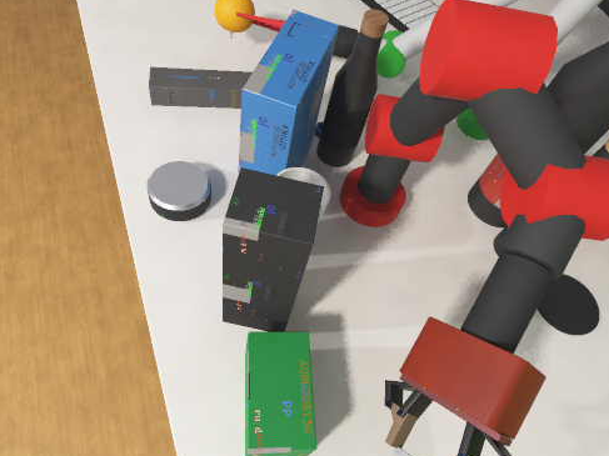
distance from camera to the bottle at (353, 94)?
23.9 inches
Camera-wise, the can at (179, 191) or the box at (285, 95), which is closer?
the box
Tell me the distance from the viewpoint to the surface at (188, 164).
25.0 inches
Estimate the distance between the camera and the surface at (387, 209).
25.4 inches
I want to know how far the surface at (129, 71) is from the camera.
30.3 inches
Tell me how far into the scene the surface at (181, 214) sits, measured from the camera.
23.7 inches
From the camera's point of view, which is nearer: the surface at (11, 35) or the surface at (353, 40)?
the surface at (353, 40)
How far is the surface at (575, 76) from where the picture was taken?
20.5 inches
